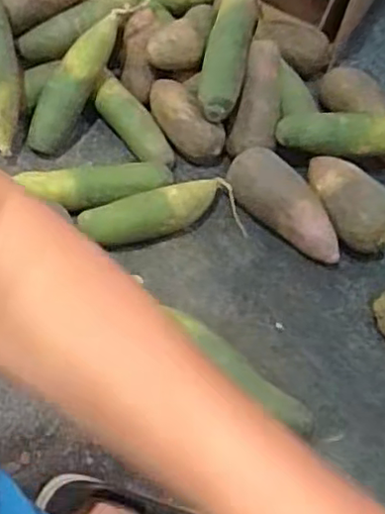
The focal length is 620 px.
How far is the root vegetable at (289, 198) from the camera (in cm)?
76.8
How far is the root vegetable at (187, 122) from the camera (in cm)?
83.9
